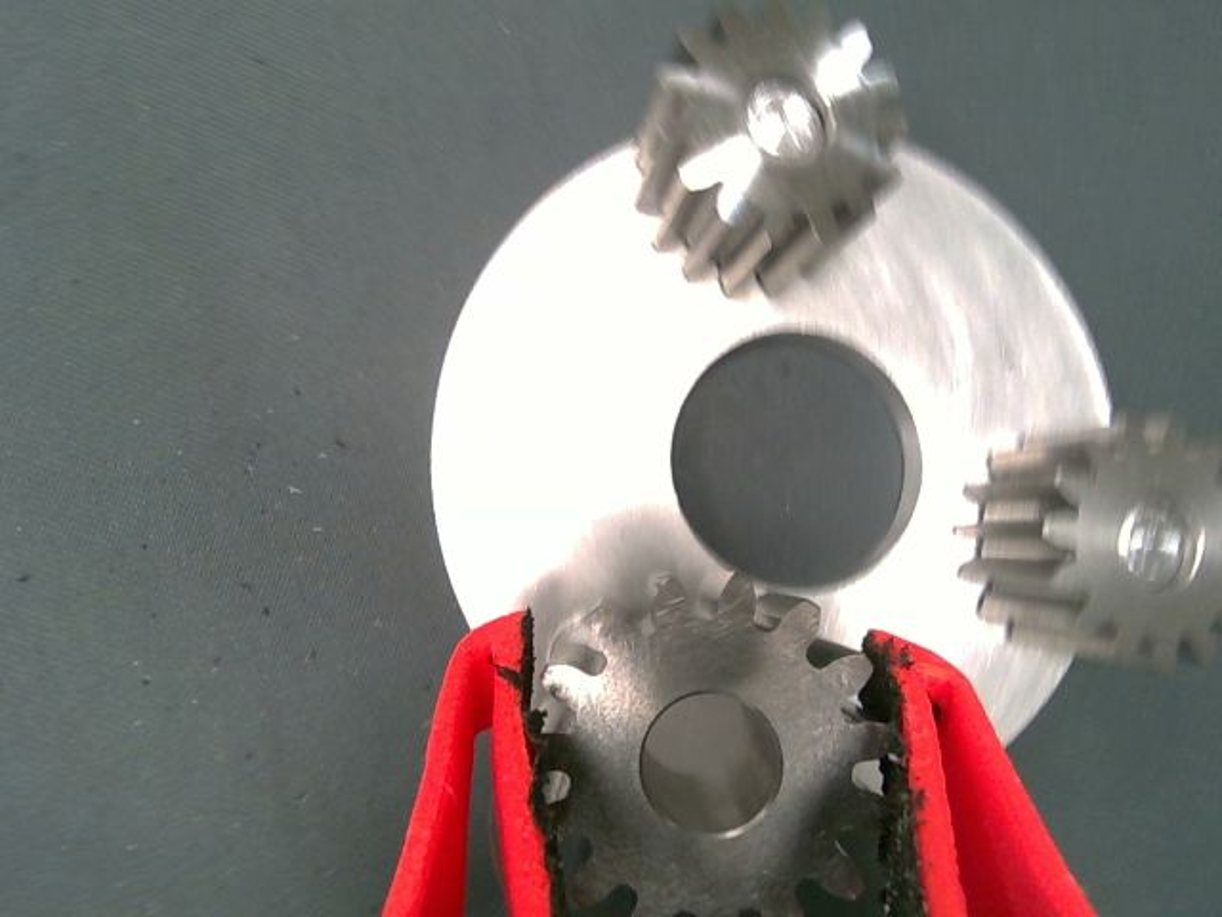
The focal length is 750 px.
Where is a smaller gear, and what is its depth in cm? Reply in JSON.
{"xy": [711, 765], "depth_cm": 8.0}
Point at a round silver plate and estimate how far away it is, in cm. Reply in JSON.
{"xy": [554, 442], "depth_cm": 14.0}
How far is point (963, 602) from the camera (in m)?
0.150
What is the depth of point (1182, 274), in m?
0.172
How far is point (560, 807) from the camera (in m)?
0.079
